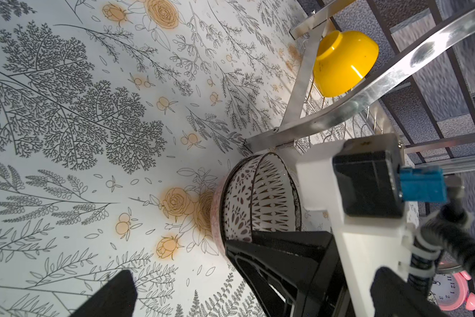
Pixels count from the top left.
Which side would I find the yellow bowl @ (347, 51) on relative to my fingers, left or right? Should be right.
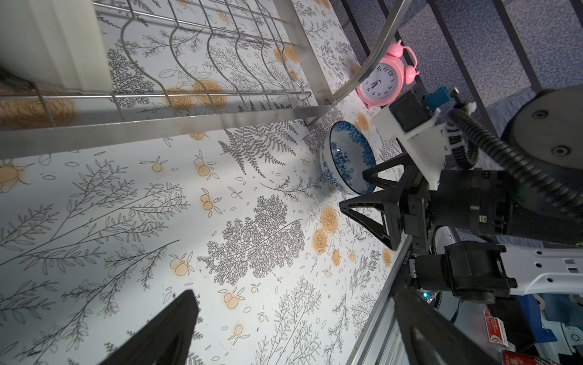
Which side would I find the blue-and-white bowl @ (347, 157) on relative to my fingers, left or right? Should be right.
